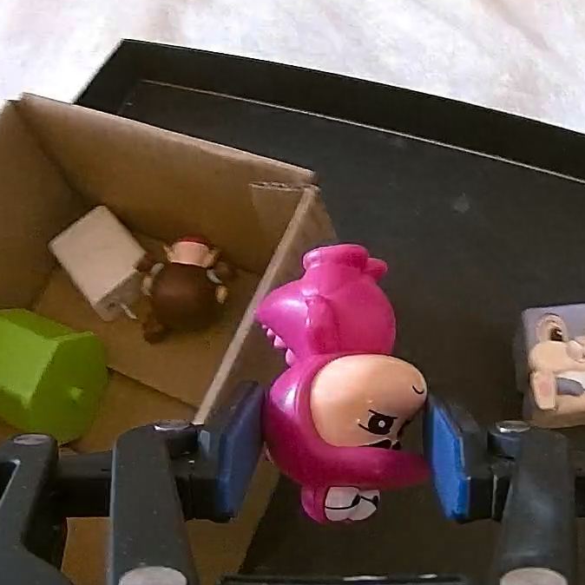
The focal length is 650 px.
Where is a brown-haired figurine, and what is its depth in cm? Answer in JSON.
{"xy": [184, 290], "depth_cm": 27.2}
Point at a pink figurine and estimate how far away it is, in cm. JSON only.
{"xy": [338, 310], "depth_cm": 13.7}
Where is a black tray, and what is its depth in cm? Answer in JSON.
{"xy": [473, 200], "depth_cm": 31.9}
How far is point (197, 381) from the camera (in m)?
0.277
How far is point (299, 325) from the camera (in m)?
0.136
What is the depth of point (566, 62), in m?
0.354
